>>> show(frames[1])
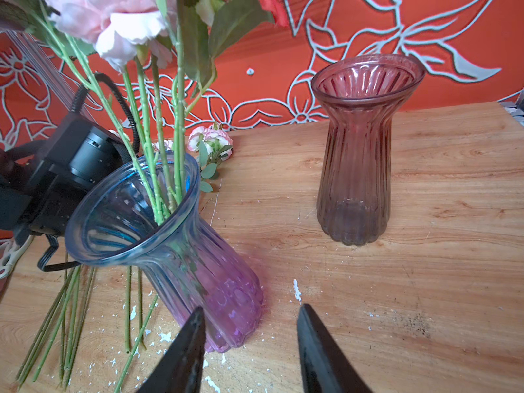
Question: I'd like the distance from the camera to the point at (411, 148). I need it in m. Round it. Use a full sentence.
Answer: The distance from the camera to the point at (411, 148) comes out to 0.44 m.

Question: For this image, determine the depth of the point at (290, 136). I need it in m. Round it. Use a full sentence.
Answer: Along the camera's viewing axis, the point at (290, 136) is 0.57 m out.

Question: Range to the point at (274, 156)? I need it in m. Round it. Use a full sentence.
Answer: The camera sees the point at (274, 156) at a depth of 0.53 m.

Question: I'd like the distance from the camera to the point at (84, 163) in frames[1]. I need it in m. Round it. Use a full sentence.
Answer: From the lens, the point at (84, 163) in frames[1] is about 0.20 m away.

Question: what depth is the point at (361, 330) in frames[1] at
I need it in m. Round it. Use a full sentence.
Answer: The distance between the lens and the point at (361, 330) in frames[1] is 0.27 m.

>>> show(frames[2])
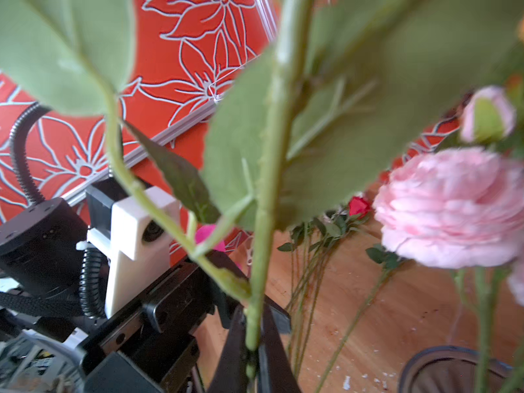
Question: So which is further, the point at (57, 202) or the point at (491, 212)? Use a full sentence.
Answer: Of the point at (57, 202) and the point at (491, 212), the camera is farther from the point at (57, 202).

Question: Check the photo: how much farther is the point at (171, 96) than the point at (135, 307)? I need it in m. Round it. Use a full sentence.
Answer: The depth gap between the point at (135, 307) and the farther point at (171, 96) is 0.46 m.

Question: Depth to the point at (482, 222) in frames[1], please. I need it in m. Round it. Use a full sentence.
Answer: Relative to the camera, the point at (482, 222) in frames[1] sits at a depth of 0.32 m.

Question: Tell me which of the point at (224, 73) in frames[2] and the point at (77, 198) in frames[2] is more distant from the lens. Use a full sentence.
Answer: Of the point at (224, 73) in frames[2] and the point at (77, 198) in frames[2], the more distant from the viewpoint is the point at (224, 73) in frames[2].

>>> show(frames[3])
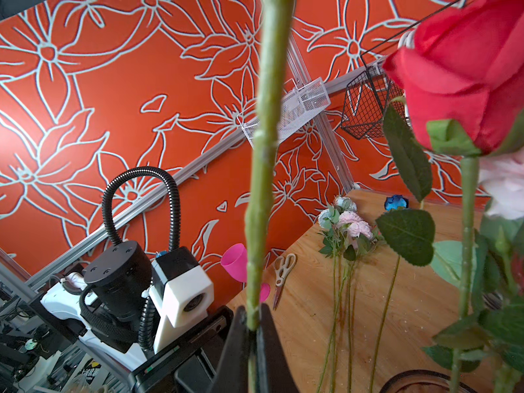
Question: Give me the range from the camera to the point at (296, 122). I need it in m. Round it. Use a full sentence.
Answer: The point at (296, 122) is at a depth of 0.66 m.

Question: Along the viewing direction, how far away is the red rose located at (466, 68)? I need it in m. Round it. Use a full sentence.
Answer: The red rose located at (466, 68) has a depth from the camera of 0.09 m.

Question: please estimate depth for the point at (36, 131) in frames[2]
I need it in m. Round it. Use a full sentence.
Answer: The estimated depth of the point at (36, 131) in frames[2] from the camera is 0.48 m.

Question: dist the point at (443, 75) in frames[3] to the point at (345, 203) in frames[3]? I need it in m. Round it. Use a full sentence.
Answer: The vector from the point at (443, 75) in frames[3] to the point at (345, 203) in frames[3] has a length of 0.72 m.

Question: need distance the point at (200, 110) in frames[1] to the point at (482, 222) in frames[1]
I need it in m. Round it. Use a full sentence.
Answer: The straight-line distance between the point at (200, 110) in frames[1] and the point at (482, 222) in frames[1] is 0.68 m.

